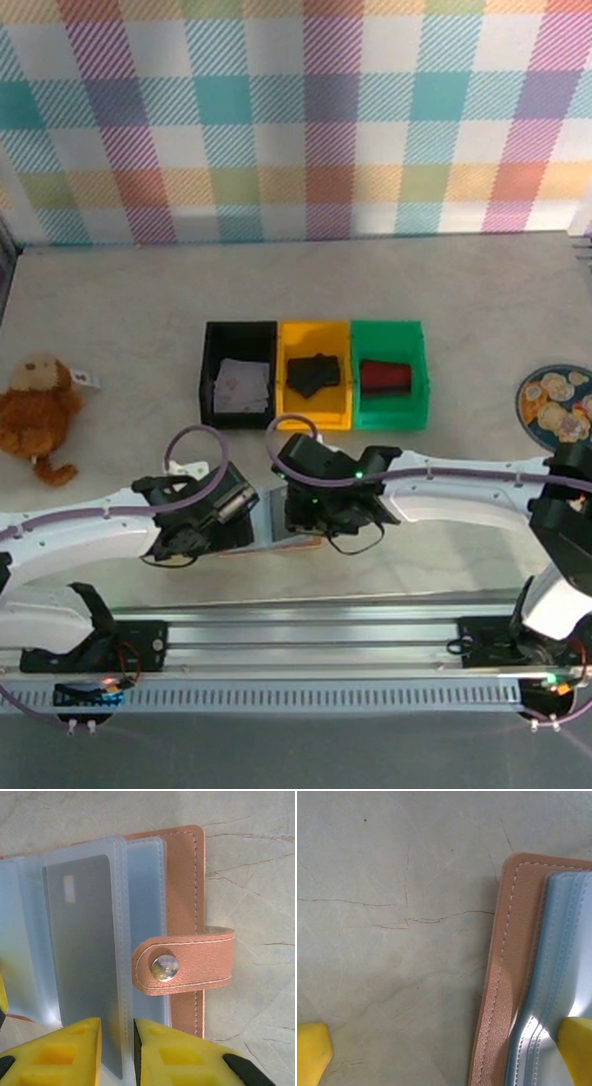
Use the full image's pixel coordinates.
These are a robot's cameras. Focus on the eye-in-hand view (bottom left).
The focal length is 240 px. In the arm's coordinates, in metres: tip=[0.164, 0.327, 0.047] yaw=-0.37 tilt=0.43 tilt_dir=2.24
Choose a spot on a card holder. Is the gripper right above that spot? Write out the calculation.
Card holder: at (187, 883)
Going straight down, the gripper lands at: (119, 1027)
Gap right in the image: about 0.020 m
Gap up in the image: about 0.055 m
Image right, in the arm's axes = (cos(yaw), sin(yaw)) = (cos(-0.37), sin(-0.37)) = (0.932, -0.362)
Image up, in the arm's axes = (-sin(yaw), cos(yaw)) = (0.362, 0.932)
Move = gap right * image right + gap up * image up = 0.020 * (0.932, -0.362) + 0.055 * (0.362, 0.932) = (0.039, 0.044) m
Target = tip + move = (0.164, 0.327) + (0.039, 0.044) = (0.203, 0.371) m
Length of the move = sqrt(0.039^2 + 0.044^2) = 0.059 m
Lined up (within 0.02 m)? 0.059 >= 0.02, so no
